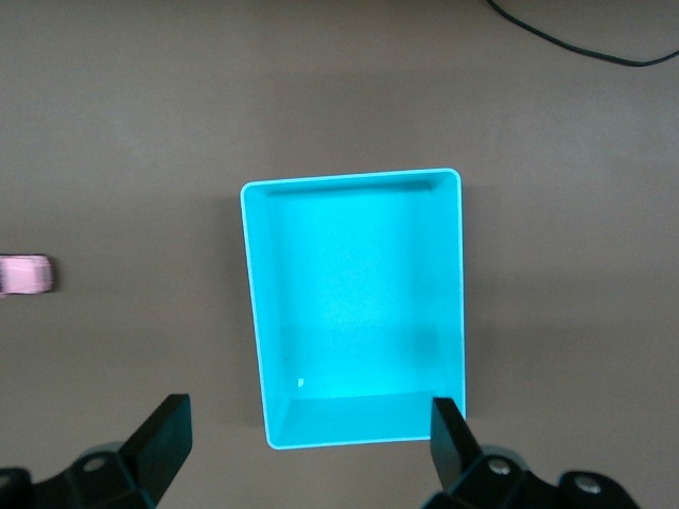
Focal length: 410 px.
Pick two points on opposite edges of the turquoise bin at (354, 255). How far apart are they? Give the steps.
Actual size ≈ 24.1 cm
Opposite edges: (253, 316), (463, 301)
Size in pixels = sqrt((463 - 253)^2 + (316 - 301)^2) = 211 px
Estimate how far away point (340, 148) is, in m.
0.540
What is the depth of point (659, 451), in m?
0.604
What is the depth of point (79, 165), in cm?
54.4
